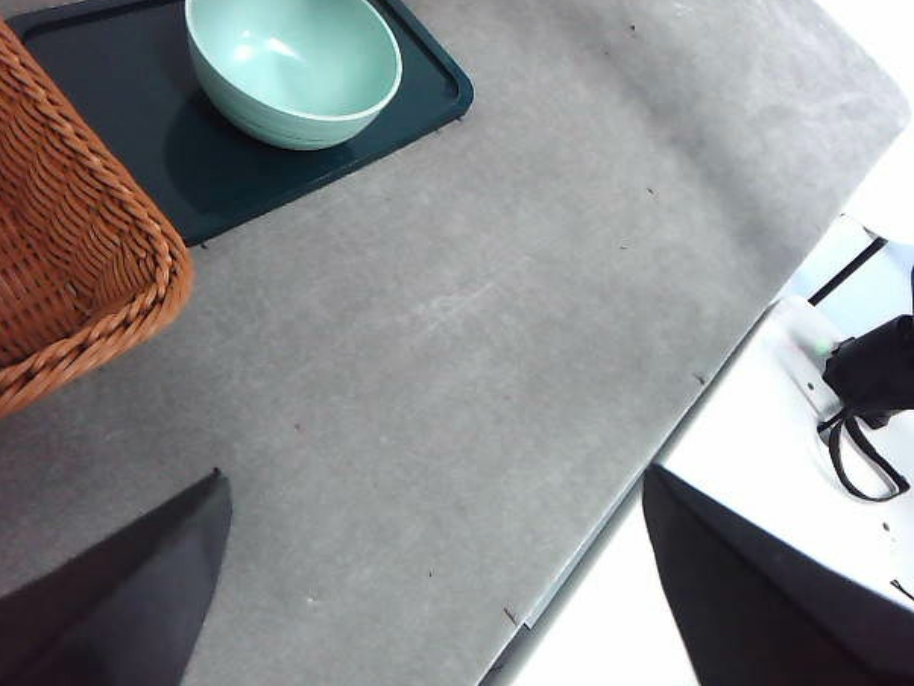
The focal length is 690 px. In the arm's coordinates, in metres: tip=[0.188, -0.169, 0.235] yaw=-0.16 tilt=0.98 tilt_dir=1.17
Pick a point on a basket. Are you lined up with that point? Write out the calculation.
Basket: at (66, 267)
Going straight down, the gripper lands at: (272, 655)
Gap right in the picture ≈ -0.119 m
Gap up in the picture ≈ 0.155 m
Picture right, in the arm's axes = (cos(yaw), sin(yaw)) = (cos(-0.16), sin(-0.16)) = (0.987, -0.159)
Picture up, in the arm's axes = (-sin(yaw), cos(yaw)) = (0.159, 0.987)
Move = gap right × picture right + gap up × picture up = -0.119 × (0.987, -0.159) + 0.155 × (0.159, 0.987) = (-0.093, 0.172) m
New position = tip + move = (0.188, -0.169) + (-0.093, 0.172) = (0.095, 0.003) m
Distance to move = √((-0.093)² + 0.172²) = 0.196 m
Lined up (within 0.02 m)? 0.196 ≥ 0.02, so no
